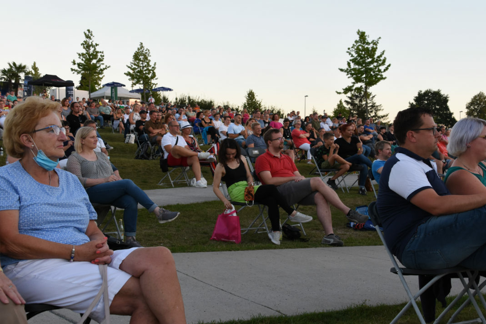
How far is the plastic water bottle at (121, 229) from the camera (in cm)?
596.1
